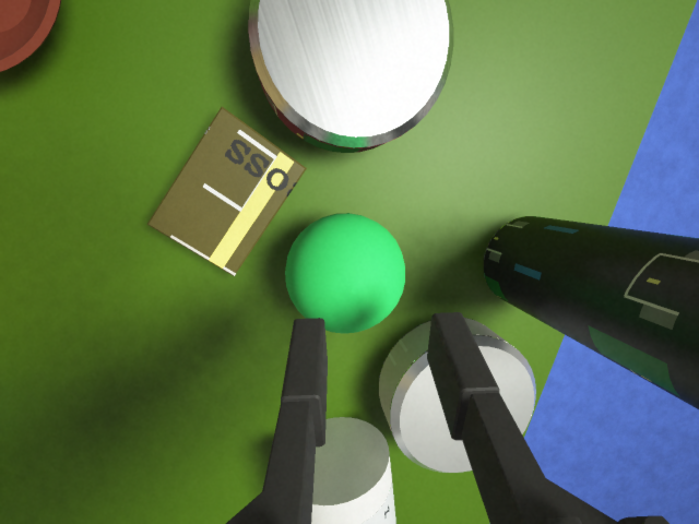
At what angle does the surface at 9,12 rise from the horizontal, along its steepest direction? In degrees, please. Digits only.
0
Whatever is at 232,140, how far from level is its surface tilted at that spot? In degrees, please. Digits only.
0
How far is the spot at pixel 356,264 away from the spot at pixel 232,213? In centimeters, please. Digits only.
7.1
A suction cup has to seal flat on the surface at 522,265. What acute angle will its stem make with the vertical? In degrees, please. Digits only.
90
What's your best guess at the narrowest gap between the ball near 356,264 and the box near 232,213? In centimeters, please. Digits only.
1.7
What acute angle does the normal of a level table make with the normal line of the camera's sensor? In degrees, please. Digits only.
15
